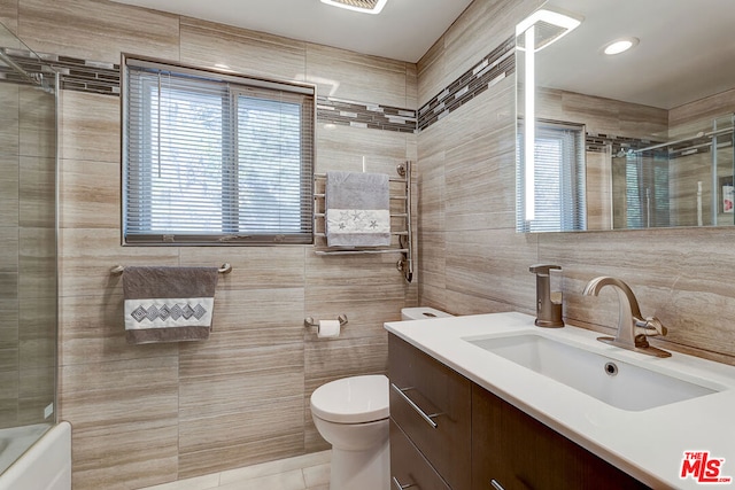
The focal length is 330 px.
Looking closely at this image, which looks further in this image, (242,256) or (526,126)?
(242,256)

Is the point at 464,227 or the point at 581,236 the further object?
the point at 464,227

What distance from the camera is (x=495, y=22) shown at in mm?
1479

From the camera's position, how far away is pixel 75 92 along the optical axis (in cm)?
158

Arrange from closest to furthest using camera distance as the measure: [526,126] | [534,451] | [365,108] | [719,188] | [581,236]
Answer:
[534,451]
[719,188]
[581,236]
[526,126]
[365,108]

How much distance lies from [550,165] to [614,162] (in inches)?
10.1

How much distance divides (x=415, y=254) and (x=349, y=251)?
0.45 metres

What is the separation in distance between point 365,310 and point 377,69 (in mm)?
1497

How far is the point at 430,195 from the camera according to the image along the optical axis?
2.03 meters

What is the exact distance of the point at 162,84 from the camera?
1737 mm

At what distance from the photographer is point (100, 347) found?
1.60 m

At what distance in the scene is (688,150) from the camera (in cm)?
82

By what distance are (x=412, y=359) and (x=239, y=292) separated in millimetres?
1124

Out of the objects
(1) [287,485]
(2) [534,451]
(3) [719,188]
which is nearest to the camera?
(2) [534,451]

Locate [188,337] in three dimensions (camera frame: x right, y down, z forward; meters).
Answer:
(-0.87, 0.46, 1.64)

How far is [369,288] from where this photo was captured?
204cm

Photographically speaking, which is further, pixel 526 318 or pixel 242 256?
pixel 242 256

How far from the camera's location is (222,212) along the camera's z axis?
182 cm

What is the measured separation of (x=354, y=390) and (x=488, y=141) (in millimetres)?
1333

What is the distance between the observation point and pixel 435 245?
1964 millimetres

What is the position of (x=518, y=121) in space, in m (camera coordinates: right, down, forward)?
(0.60, -0.50, 1.34)

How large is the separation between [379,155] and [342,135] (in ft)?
0.84

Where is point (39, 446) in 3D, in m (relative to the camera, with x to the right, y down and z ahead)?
(-1.31, 0.81, 1.34)
